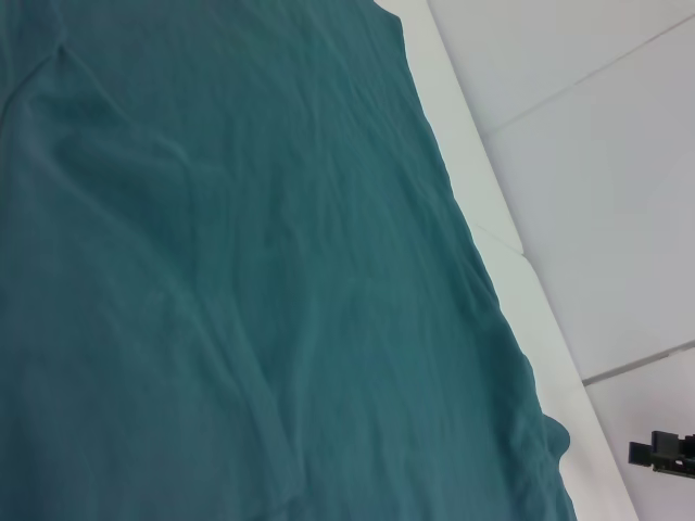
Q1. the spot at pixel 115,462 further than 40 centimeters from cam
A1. No.

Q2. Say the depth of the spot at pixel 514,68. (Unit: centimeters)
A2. Around 94.5 centimeters.

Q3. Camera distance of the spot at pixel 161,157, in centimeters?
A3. Around 29.1 centimeters.

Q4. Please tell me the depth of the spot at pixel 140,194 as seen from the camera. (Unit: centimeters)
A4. Around 27.1 centimeters.

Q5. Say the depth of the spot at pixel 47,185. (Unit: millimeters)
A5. Around 232 millimeters.

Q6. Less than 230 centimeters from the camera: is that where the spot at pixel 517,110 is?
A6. Yes.

